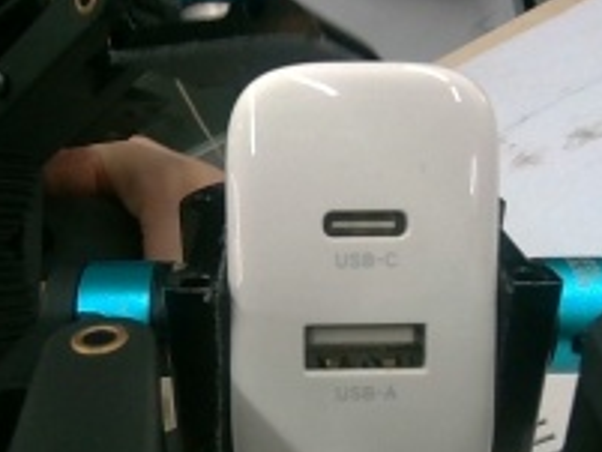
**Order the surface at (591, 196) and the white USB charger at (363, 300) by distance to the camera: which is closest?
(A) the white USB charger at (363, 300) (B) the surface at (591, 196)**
(A)

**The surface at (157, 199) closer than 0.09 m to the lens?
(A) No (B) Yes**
(A)

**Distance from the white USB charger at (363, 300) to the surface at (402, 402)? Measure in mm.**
15 mm

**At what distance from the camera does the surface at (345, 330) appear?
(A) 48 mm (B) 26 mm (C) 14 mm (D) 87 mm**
(D)

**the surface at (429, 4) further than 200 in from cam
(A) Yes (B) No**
(B)

